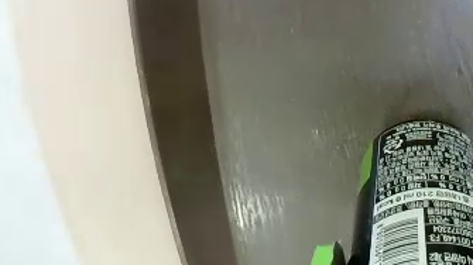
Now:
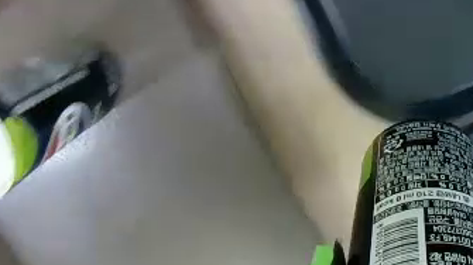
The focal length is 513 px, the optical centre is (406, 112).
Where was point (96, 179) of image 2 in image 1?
out of view
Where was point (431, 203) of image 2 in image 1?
moved
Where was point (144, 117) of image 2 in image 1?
out of view
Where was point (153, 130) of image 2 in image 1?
out of view
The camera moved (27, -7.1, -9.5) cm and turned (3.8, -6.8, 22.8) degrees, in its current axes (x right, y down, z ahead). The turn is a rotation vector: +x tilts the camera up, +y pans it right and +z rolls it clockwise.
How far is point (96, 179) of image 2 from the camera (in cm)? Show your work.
Same point in image 1: out of view, so can't triangulate
Depth ≈ 29.8 cm
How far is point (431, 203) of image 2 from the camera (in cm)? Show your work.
Same point in image 1: it moved, so can't triangulate
Depth ≈ 14.4 cm
